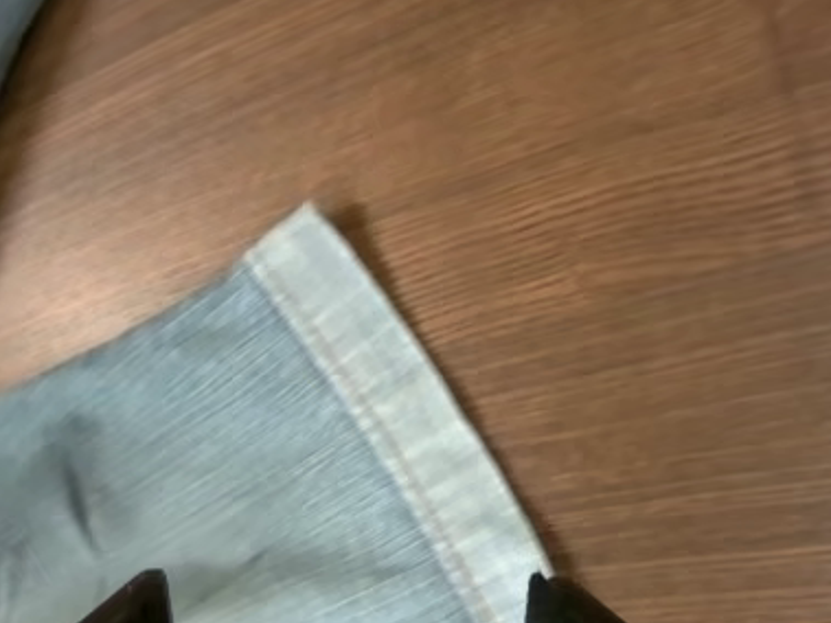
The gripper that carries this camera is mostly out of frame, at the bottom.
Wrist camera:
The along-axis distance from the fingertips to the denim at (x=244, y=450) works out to 17 centimeters.
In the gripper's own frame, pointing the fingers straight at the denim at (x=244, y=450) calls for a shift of 5 centimeters to the left and 9 centimeters down.
